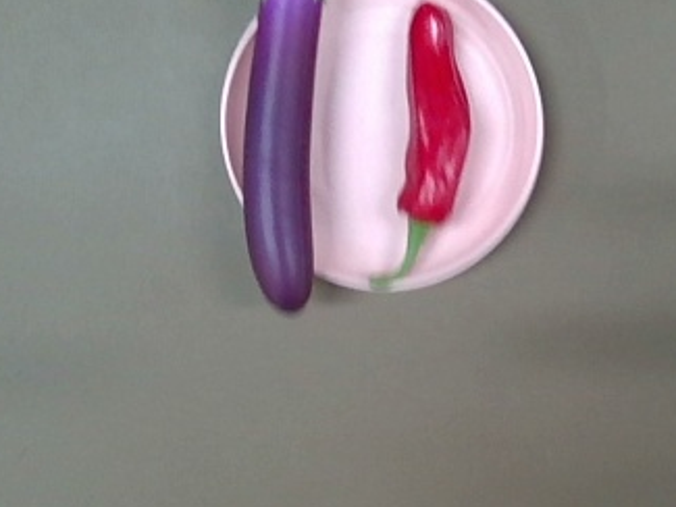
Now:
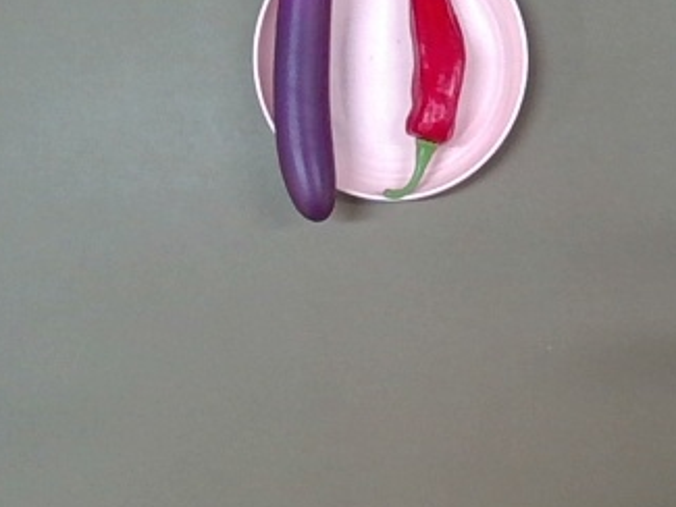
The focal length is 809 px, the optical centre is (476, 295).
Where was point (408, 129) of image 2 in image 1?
[400, 207]
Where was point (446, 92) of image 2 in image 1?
[446, 168]
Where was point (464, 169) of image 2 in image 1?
[464, 253]
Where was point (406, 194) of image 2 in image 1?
[395, 279]
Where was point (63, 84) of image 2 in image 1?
out of view
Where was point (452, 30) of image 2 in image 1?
[456, 95]
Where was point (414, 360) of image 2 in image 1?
[398, 463]
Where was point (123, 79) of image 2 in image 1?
[67, 132]
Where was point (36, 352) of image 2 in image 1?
out of view
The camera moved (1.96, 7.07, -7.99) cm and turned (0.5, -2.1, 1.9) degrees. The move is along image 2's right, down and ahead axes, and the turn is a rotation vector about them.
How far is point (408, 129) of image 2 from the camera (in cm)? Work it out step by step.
In image 1: (400, 207)
Lens distortion: small
Without the rotation = (400, 207) rotated by (-0.5, 2.1, -1.9) degrees = (427, 216)
Disparity in y = 216 − 129 = 87 px
Pixels from centre = 216 − 295 = -79 px
Depth = (focal length × move down − pixels from centre × move ahead) ÷ disparity = (809 × 7.07 − (-79) × (-7.99)) ÷ 87 = (5719.63 − 631.21) ÷ 87 = 5088.42 ÷ 87 = 58.5 cm
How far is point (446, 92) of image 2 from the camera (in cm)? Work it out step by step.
In image 1: (446, 168)
Lens distortion: small
Without the rotation = (446, 168) rotated by (-0.5, 2.1, -1.9) degrees = (472, 176)
Disparity in y = 176 − 92 = 84 px
Pixels from centre = 176 − 295 = -119 px
Depth = (focal length × move down − pixels from centre × move ahead) ÷ disparity = (809 × 7.07 − (-119) × (-7.99)) ÷ 84 = (5719.63 − 950.81) ÷ 84 = 4768.82 ÷ 84 = 56.8 cm
